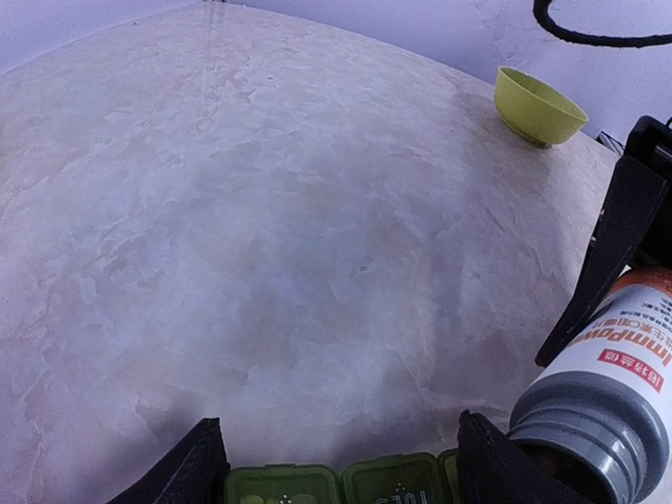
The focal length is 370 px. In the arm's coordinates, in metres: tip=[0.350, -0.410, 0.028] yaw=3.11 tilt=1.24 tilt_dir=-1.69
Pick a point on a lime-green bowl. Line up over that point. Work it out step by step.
Lime-green bowl: at (532, 109)
Spot straight below the gripper: (328, 452)
Error right in the picture ≈ 0.191 m
Error up in the picture ≈ 0.278 m
Picture right, in the arm's axes = (cos(yaw), sin(yaw)) = (cos(3.11), sin(3.11)) = (-1.000, 0.032)
Picture up, in the arm's axes = (-sin(yaw), cos(yaw)) = (-0.032, -1.000)
Move = error right × picture right + error up × picture up = 0.191 × (-1.000, 0.032) + 0.278 × (-0.032, -1.000) = (-0.200, -0.272) m
New position = tip + move = (0.350, -0.410) + (-0.200, -0.272) = (0.150, -0.682) m
Distance to move = √((-0.200)² + (-0.272)²) = 0.338 m
Already lined up (within 0.02 m)? 0.338 ≥ 0.02, so no
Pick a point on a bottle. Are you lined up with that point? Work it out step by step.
Bottle: at (593, 419)
Spot straight below the gripper: (328, 452)
Error right in the picture ≈ 0.050 m
Error up in the picture ≈ -0.012 m, after correcting for the viewing angle (in raw pixels, the point is above the landing spot)
Picture right, in the arm's axes = (cos(yaw), sin(yaw)) = (cos(3.11), sin(3.11)) = (-1.000, 0.032)
Picture up, in the arm's axes = (-sin(yaw), cos(yaw)) = (-0.032, -1.000)
Move = error right × picture right + error up × picture up = 0.050 × (-1.000, 0.032) + (-0.012) × (-0.032, -1.000) = (-0.050, 0.014) m
New position = tip + move = (0.350, -0.410) + (-0.050, 0.014) = (0.300, -0.396) m
Distance to move = √((-0.050)² + 0.014²) = 0.052 m
Lined up (within 0.02 m)? 0.052 ≥ 0.02, so no
